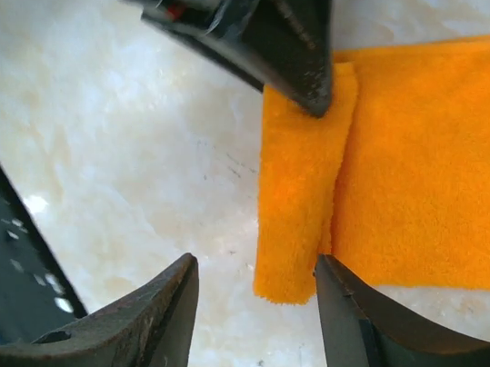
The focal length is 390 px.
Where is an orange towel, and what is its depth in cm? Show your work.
Location: (447, 182)
Opposite edges: (437, 43), (444, 285)
Size in the image = √((444 − 437)² + (285 − 43)²) = 242 px
Real size ≈ 12.6 cm
Depth = focal length × real size ÷ size in the image = 390 × 12.6 ÷ 242 = 20.3 cm
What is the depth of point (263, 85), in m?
0.217
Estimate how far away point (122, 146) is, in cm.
24.8
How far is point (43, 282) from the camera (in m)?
0.263
